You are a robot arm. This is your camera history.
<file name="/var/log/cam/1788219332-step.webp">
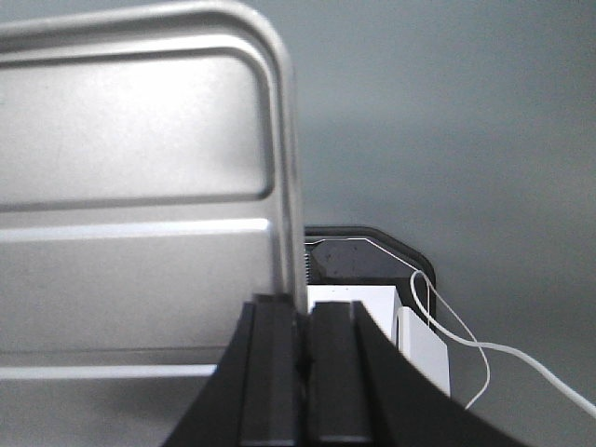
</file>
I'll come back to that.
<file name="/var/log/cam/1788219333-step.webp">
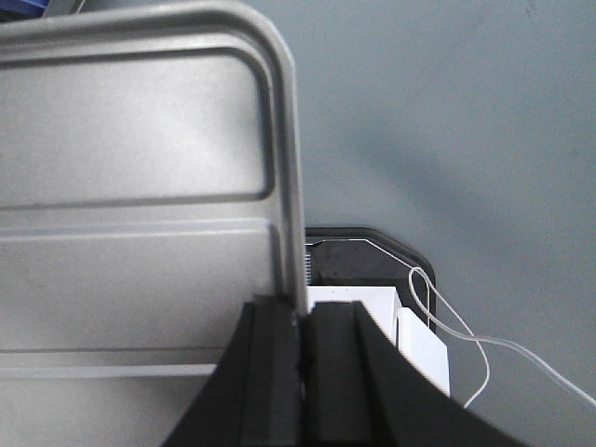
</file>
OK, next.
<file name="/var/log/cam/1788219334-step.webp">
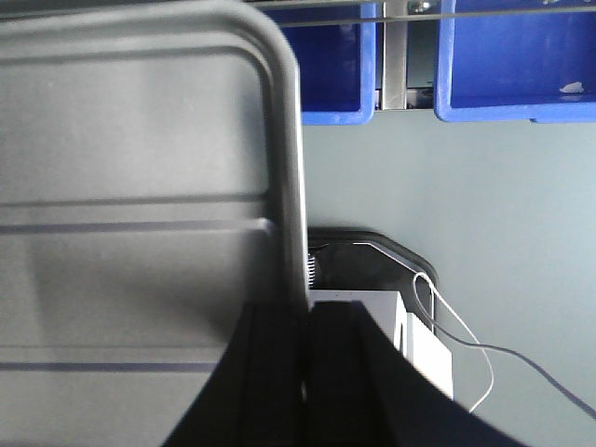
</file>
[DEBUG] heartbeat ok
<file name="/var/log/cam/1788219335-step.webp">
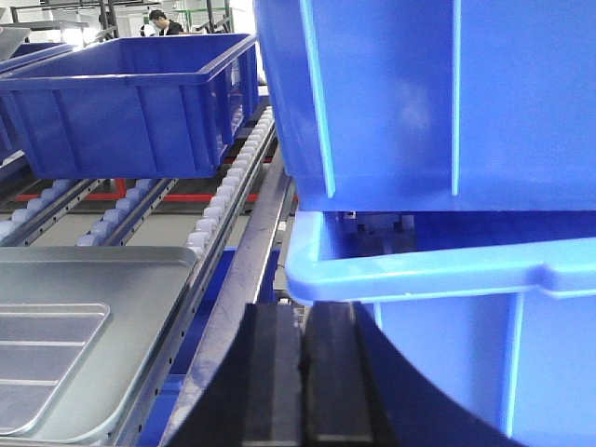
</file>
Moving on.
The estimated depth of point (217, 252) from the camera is 62.2 cm.
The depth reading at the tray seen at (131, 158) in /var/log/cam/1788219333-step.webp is 12.8 cm.
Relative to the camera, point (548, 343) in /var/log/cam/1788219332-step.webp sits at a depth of 103.1 cm.
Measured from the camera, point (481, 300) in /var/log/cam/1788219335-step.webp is 23.2 cm away.
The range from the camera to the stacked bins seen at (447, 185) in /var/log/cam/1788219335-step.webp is 27.3 cm.
